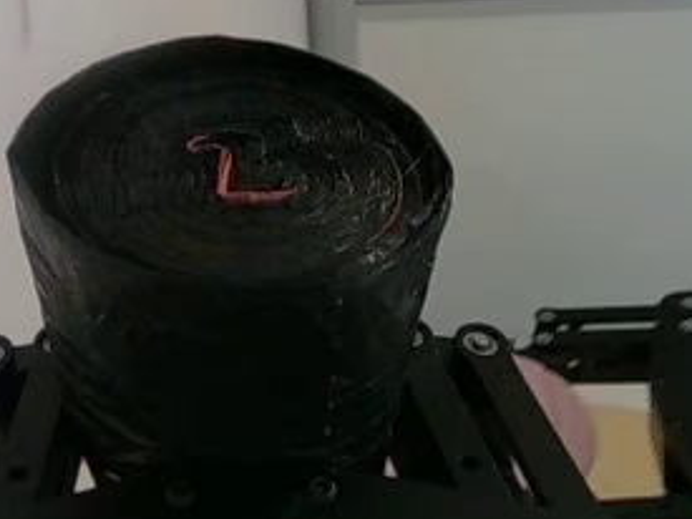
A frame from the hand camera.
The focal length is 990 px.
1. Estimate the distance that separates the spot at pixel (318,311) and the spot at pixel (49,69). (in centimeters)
About 26.1cm.
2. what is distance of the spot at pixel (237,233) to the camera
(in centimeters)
Approximately 11.6cm.
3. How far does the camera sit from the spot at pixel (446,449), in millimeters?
The camera is 146mm from the spot at pixel (446,449).
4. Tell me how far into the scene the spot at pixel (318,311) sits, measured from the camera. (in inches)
Close to 4.5in.
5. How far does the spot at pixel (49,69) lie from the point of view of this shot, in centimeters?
The spot at pixel (49,69) sits about 34.3cm away.
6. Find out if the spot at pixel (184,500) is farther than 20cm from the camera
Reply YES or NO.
NO
